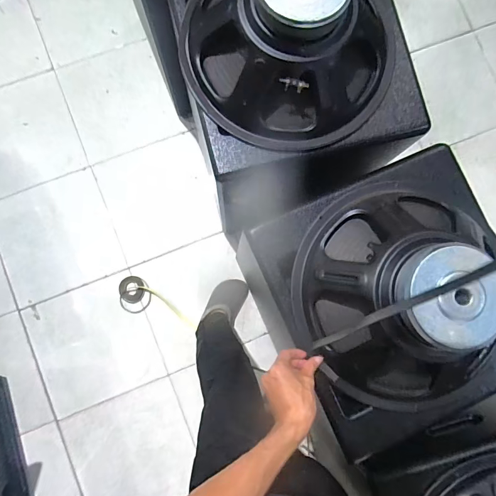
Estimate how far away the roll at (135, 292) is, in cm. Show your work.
Edges: (135, 275), (135, 313)
Physical size: about 13.4 cm
Apparent size = 313 - 275 = 38 px
Focal length: about 360 px
Depth = focal length * physical size / apparent size = 360 * 13.4 / 38 = 126.9 cm
